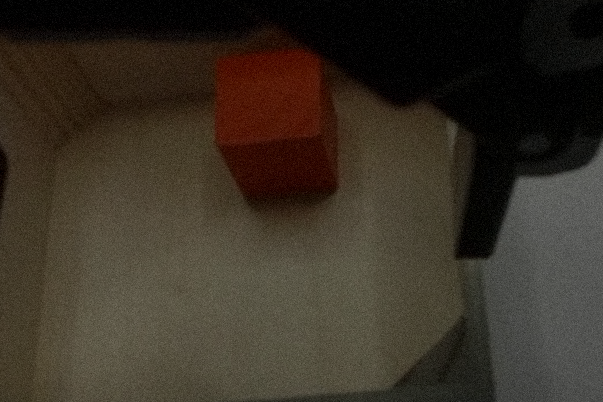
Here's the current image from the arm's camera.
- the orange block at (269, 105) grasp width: 34 millimetres
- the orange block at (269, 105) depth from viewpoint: 236 millimetres
